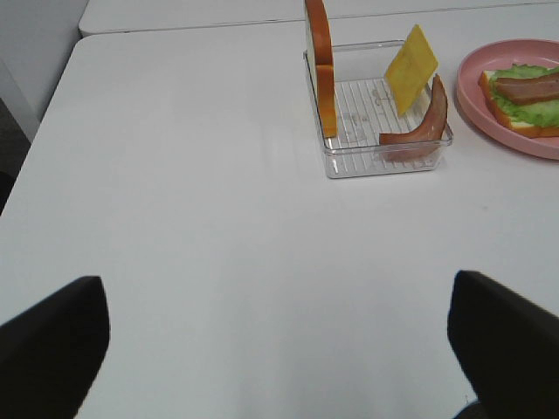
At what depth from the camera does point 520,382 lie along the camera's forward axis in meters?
0.09

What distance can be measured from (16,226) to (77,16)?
422 mm

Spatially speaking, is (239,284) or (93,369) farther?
(239,284)

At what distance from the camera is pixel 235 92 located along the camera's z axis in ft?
1.91

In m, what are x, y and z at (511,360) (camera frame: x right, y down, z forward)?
(0.050, 0.037, 0.094)

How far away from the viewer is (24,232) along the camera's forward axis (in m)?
0.44

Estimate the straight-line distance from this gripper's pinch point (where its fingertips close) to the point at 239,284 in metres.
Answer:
0.28

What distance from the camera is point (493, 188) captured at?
1.508 ft

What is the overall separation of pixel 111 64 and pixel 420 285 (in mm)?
523

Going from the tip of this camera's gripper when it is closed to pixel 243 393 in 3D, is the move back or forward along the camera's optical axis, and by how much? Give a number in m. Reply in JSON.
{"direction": "forward", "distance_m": 0.215}

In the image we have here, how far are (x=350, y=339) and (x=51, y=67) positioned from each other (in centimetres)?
54.9

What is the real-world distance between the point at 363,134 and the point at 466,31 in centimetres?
28.5

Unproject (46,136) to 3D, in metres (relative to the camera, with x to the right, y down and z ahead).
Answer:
(-0.286, -0.066, 0.539)

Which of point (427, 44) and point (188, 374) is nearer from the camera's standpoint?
point (188, 374)

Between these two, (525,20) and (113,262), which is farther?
(525,20)

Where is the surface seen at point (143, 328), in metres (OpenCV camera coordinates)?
(-0.115, 0.119, 0.373)

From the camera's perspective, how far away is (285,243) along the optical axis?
16.70 inches

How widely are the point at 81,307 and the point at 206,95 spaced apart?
503mm

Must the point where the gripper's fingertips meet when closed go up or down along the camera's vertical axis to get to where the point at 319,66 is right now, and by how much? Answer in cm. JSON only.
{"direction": "up", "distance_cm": 15.8}

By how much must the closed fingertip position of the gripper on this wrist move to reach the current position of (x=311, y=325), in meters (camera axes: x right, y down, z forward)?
(0.029, 0.084, 0.248)

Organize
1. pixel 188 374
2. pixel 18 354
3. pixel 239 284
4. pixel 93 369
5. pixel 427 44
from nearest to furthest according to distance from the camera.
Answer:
pixel 18 354, pixel 93 369, pixel 188 374, pixel 239 284, pixel 427 44

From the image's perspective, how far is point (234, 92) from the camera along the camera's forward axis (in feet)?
1.91

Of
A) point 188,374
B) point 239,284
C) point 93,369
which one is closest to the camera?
point 93,369

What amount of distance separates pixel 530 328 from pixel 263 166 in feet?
1.36

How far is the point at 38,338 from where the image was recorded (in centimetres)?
8.8

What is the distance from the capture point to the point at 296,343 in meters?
0.36

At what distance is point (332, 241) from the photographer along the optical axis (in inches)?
16.67
